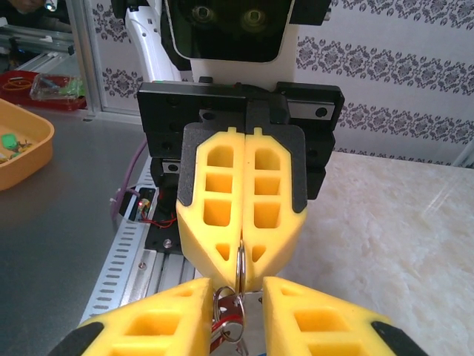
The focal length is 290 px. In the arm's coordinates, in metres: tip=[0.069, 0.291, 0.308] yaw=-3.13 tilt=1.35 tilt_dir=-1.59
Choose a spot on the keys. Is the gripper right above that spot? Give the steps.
Keys: at (226, 311)
Spot straight below the gripper: (236, 300)
Offset right in the picture ~ -0.002 m
Offset up in the picture ~ 0.003 m
Picture right, in the arm's axes = (cos(yaw), sin(yaw)) = (cos(-3.13), sin(-3.13)) = (-1.000, -0.012)
Picture up, in the arm's axes = (-sin(yaw), cos(yaw)) = (0.012, -1.000)
Move = offset right * picture right + offset up * picture up = -0.002 * (-1.000, -0.012) + 0.003 * (0.012, -1.000) = (0.002, -0.003) m
Goal = tip + move = (0.069, 0.291) + (0.002, -0.003) = (0.071, 0.288) m
Length of the move = sqrt(0.002**2 + (-0.003)**2) = 0.004 m
Lined up (within 0.02 m)? 0.004 < 0.02, so yes
